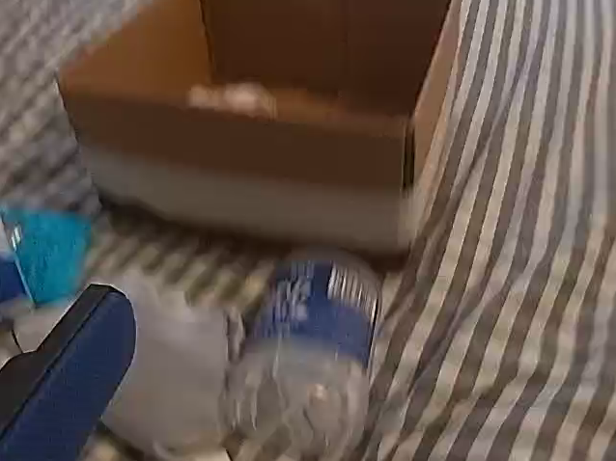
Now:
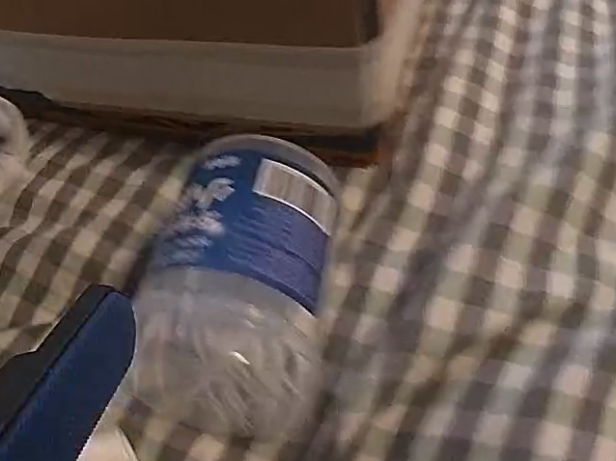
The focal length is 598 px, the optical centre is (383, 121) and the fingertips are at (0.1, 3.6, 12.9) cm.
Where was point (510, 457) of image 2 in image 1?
out of view
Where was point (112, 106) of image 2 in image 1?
[207, 220]
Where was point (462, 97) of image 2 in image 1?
[467, 227]
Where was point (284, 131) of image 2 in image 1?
[342, 248]
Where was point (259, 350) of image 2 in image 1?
[331, 391]
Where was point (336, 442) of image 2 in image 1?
[375, 459]
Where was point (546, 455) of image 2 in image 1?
out of view
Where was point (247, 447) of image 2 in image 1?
out of view
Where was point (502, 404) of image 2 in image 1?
[486, 435]
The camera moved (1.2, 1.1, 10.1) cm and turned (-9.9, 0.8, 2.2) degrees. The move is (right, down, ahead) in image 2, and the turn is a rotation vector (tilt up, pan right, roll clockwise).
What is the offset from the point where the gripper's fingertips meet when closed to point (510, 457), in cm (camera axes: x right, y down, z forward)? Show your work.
Same point in image 1: out of view, so can't triangulate
Estimated depth ≈ 15.3 cm
Right of the camera ≈ 3.7 cm
Down from the camera ≈ 9.9 cm
From the fingertips = (right, down, depth) − fingertips = (3.7, 9.9, 15.3) − (0.1, 3.6, 12.9) = (3.6, 6.3, 2.4) cm
Between the fingers? no
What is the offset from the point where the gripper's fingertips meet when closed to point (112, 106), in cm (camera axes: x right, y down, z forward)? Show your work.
Same point in image 1: (207, 220)
Lens distortion: too large to triangulate
Estimated depth ≈ 25.1 cm
Right of the camera ≈ -12.3 cm
Down from the camera ≈ -0.7 cm
From the fingertips = (right, down, depth) − fingertips = (-12.3, -0.7, 25.1) − (0.1, 3.6, 12.9) = (-12.4, -4.3, 12.2) cm
Between the fingers? no
